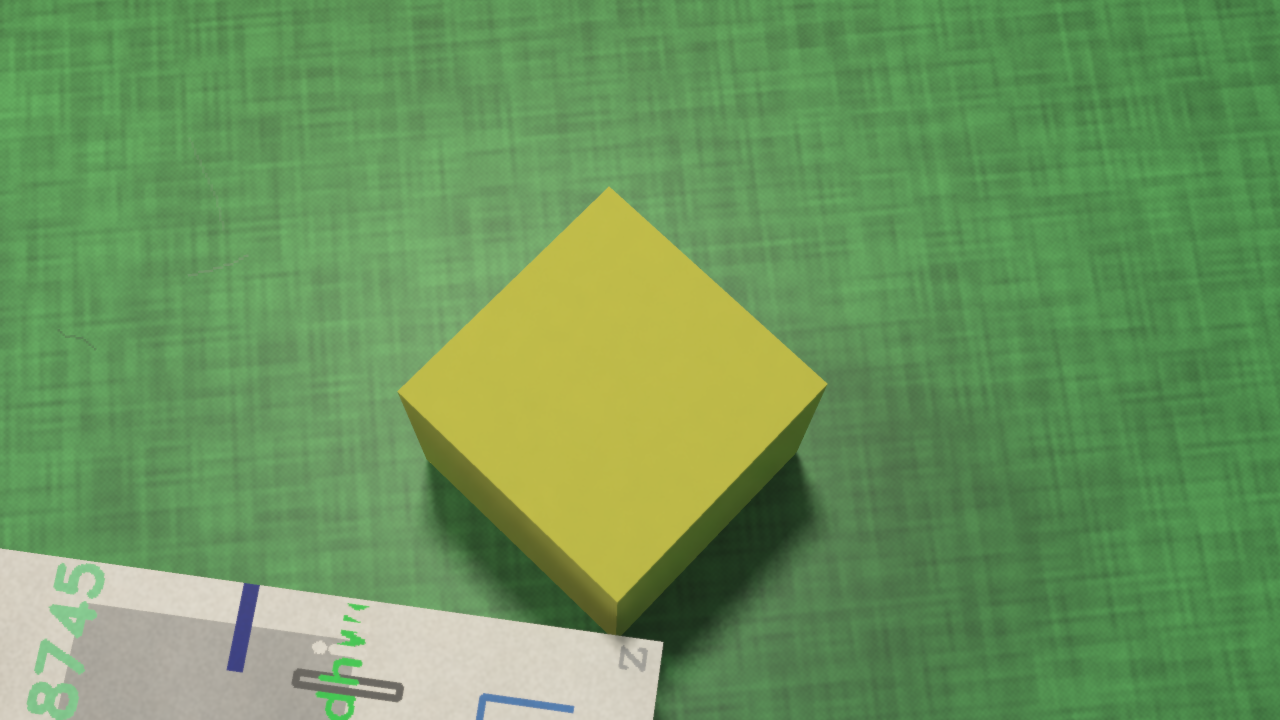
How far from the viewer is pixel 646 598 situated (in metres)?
0.28

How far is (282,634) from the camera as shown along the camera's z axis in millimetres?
258

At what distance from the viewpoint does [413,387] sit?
0.25 meters

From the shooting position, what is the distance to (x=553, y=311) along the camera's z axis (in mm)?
257

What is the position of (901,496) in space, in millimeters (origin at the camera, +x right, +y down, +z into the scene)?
(42, 22, 294)

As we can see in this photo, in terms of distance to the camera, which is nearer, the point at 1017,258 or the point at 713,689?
the point at 713,689

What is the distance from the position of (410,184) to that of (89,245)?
0.05m

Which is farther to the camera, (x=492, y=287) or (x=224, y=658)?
(x=492, y=287)

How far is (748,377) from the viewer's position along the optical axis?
25.4 centimetres

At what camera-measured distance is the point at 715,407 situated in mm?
253

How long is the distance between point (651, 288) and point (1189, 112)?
0.372 feet

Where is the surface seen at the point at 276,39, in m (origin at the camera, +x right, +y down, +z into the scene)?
(-0.063, -0.056, 0.314)

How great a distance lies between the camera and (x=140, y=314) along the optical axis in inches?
11.80

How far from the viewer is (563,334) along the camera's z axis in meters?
0.26

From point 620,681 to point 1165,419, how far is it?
10.4 cm

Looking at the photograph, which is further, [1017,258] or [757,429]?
[1017,258]

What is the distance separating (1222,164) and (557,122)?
0.375 ft
